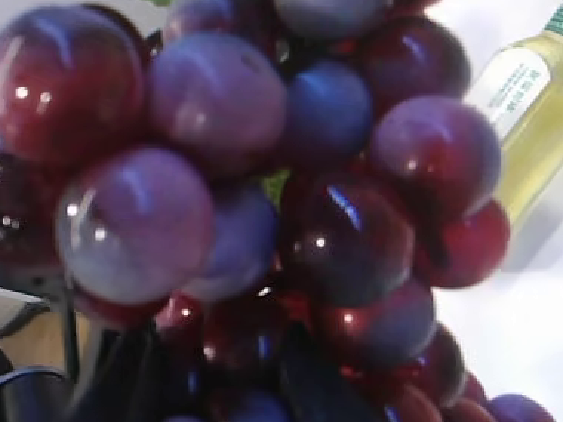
### 0.2 metres — is the spot at (49,194) closer than that to the camera?
Yes.

### Can you see whether the spot at (520,73) or the spot at (141,120) is farther from the camera?
I think the spot at (520,73).

### What is the distance between the camera and the spot at (117,237)? Measure in meters.
About 0.080 metres.

### Please report the distance between the lens and the spot at (209,348). Measure in meters.
0.101 metres.

### Could you estimate how far the spot at (522,274) is from the camera? Measure in meters.
It's about 0.490 metres away.

### Tell me the distance from the camera to the spot at (310,142). Measure in meters.
Its depth is about 0.099 metres.

### I'd like to know the distance between the spot at (117,237) and the spot at (310,142). Measure in meters.
My estimate is 0.032 metres.

### Tell me how far it is between the spot at (141,120) and the spot at (209,348). Measure in meters.
Around 0.034 metres.

